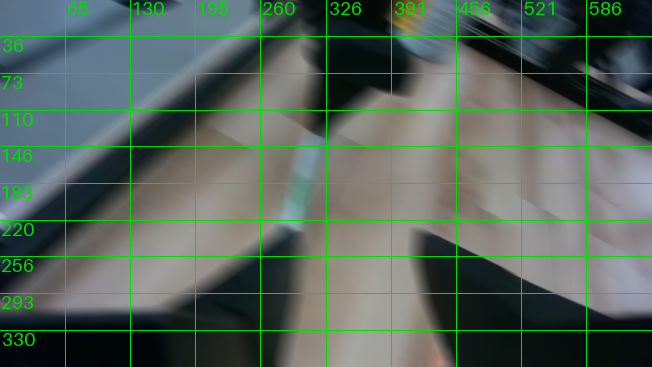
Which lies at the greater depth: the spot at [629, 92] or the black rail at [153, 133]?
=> the spot at [629, 92]
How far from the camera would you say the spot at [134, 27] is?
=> 157.5 centimetres
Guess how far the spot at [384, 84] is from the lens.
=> 19.5 centimetres
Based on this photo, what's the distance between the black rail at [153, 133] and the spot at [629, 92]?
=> 76.2 centimetres
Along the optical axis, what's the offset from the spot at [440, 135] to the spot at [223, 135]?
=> -9.1 centimetres
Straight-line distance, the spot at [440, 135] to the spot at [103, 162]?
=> 32.0 centimetres
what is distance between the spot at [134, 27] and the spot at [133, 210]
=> 175.8 centimetres
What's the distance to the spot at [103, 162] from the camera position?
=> 22.1 centimetres
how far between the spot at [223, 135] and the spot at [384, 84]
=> 15.1 centimetres
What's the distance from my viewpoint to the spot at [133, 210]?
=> 22.3 centimetres
